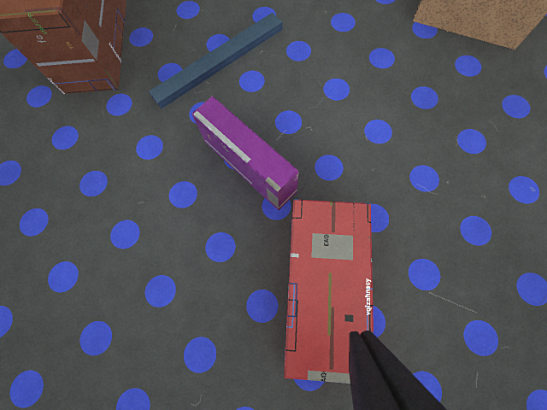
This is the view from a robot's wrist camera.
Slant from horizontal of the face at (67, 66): 90°
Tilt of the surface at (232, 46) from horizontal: 0°
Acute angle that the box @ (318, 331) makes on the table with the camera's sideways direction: 86°
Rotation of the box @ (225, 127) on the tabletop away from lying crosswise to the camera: 44°
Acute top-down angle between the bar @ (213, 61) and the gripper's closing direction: 36°
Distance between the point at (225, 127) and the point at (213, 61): 6.9 centimetres
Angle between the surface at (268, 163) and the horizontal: 0°
